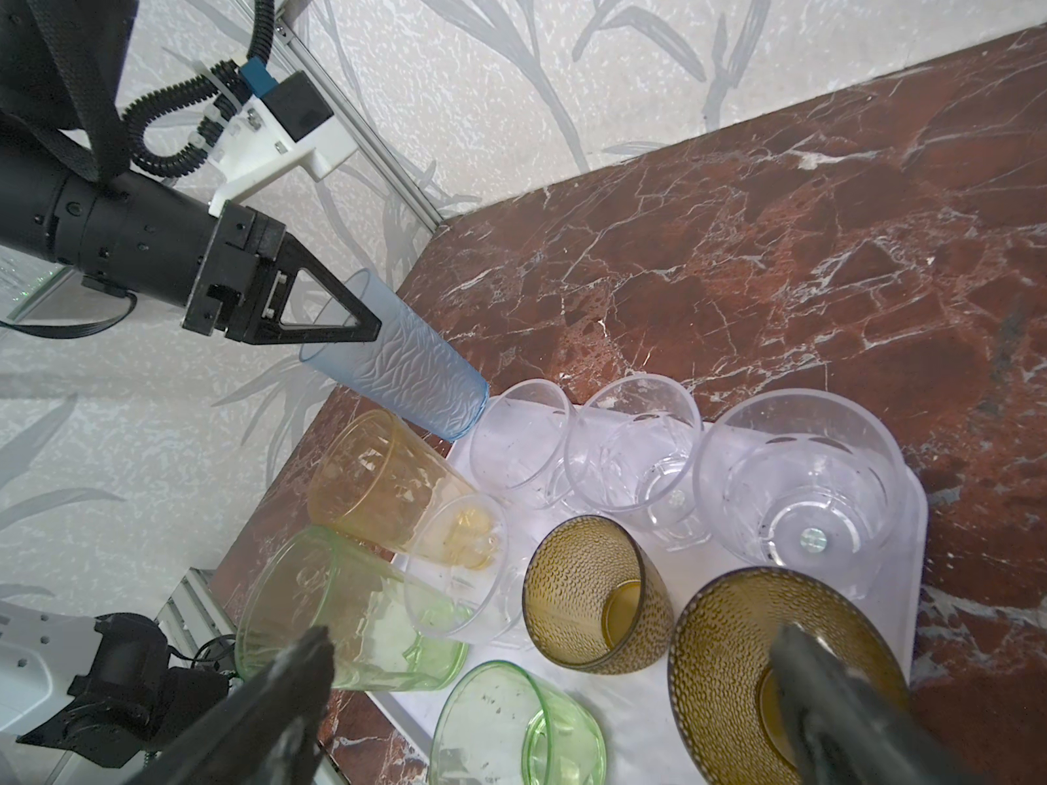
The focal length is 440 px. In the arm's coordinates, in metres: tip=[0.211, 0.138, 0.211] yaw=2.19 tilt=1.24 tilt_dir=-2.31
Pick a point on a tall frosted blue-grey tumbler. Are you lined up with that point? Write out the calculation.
Tall frosted blue-grey tumbler: pixel (404, 369)
Where the gripper would land if it went straight down: (719, 722)
Gap right in the image ≈ -0.174 m
Gap up in the image ≈ 0.223 m
Image right, in the arm's axes = (cos(yaw), sin(yaw)) = (cos(2.19), sin(2.19)) = (-0.580, 0.814)
Image up, in the arm's axes = (-sin(yaw), cos(yaw)) = (-0.814, -0.580)
Move = gap right × image right + gap up × image up = -0.174 × (-0.580, 0.814) + 0.223 × (-0.814, -0.580) = (-0.081, -0.271) m
Target = tip + move = (0.211, 0.138) + (-0.081, -0.271) = (0.130, -0.133) m
Length of the move = √((-0.081)² + (-0.271)²) = 0.283 m
Lined up (within 0.02 m)? 0.283 ≥ 0.02, so no
